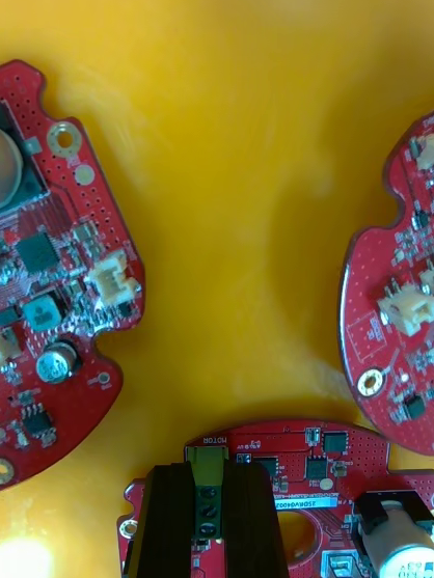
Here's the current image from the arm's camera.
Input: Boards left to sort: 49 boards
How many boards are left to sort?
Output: 49 boards
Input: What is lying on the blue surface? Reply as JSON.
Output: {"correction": "The surface is yellow-orange, not blue", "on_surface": "circuit boards"}
Input: please estimate depth for the surface at x=409, y=57
Give it in centimeters.
Output: 8.0 cm
Input: Work out how far the surface at x=24, y=290 is from the camera's viewpoint. Give it in centimeters.
Output: 7.6 cm
Input: How far from the camera would you say the round red circuit board at x=313, y=461 is? Give it in centimeters.
Output: 11.0 cm
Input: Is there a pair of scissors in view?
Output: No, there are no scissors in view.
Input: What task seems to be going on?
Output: Handling or picking up circuit boards
